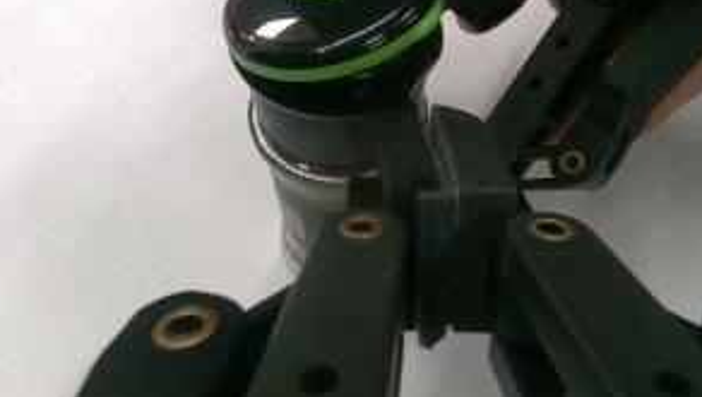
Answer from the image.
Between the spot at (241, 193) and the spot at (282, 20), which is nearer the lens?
the spot at (282, 20)
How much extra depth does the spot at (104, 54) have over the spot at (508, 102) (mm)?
about 114 mm
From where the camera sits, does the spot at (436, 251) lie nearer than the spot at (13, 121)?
yes
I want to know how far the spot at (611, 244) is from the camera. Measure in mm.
about 192 mm
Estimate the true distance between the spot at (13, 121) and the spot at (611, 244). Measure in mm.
about 238 mm
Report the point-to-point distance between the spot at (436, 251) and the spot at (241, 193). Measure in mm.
about 128 mm
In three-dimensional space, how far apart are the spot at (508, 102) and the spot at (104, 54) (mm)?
about 186 mm
